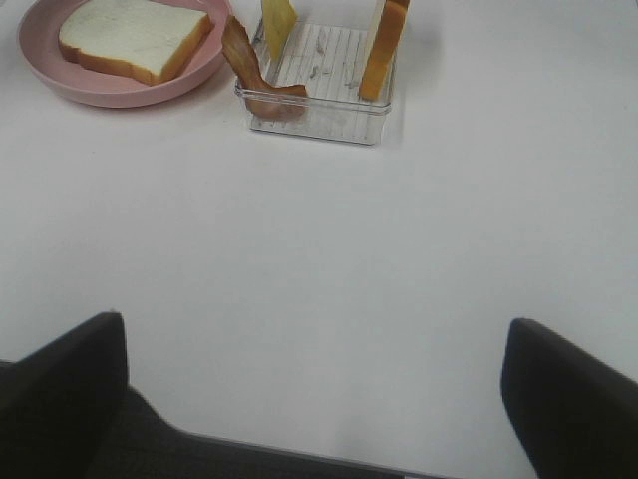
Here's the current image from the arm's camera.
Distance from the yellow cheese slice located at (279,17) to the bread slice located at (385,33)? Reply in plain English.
Straight-line distance, the bread slice located at (385,33) to the yellow cheese slice located at (279,17): 13.7 cm.
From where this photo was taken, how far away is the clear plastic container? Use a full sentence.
The distance from the camera to the clear plastic container is 52.2 cm.
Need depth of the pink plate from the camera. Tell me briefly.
The pink plate sits 49.9 cm from the camera.
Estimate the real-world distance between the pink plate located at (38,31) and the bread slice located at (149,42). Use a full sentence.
A string stretched from the pink plate located at (38,31) to the bread slice located at (149,42) would measure 12.0 cm.
